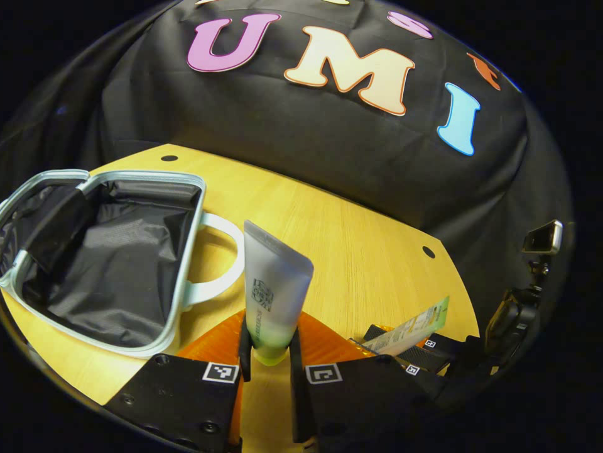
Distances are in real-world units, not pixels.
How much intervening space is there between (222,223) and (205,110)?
52.1 cm

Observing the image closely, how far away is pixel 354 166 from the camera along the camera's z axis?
21.86 inches

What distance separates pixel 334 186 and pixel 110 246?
0.587 metres

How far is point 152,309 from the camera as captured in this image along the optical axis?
156 millimetres

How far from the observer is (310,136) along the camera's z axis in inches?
20.53

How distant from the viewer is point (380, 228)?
55.0cm

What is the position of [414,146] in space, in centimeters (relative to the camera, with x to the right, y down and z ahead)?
(33.6, -25.7, 47.6)

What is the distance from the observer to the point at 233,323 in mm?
106

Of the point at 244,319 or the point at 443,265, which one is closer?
the point at 244,319

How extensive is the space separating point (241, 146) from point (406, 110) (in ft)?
1.704

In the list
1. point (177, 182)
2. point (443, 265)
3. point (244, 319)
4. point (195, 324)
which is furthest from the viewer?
point (443, 265)

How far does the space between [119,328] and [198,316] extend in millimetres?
100

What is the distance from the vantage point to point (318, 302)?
274 millimetres

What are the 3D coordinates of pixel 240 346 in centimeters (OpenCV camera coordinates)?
(-2.8, 6.9, 8.1)

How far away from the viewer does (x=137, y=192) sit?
26.2 centimetres

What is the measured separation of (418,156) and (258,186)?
0.477 metres

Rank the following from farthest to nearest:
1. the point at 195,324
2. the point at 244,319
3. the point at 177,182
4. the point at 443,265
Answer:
the point at 443,265, the point at 177,182, the point at 195,324, the point at 244,319

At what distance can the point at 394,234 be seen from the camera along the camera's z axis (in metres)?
0.548

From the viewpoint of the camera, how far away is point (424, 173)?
516 mm

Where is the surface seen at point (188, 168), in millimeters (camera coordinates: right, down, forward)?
(-317, -192, 484)

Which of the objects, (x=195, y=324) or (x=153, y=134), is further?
(x=153, y=134)

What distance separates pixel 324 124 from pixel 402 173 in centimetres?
27.7

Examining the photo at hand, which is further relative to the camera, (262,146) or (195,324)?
(262,146)
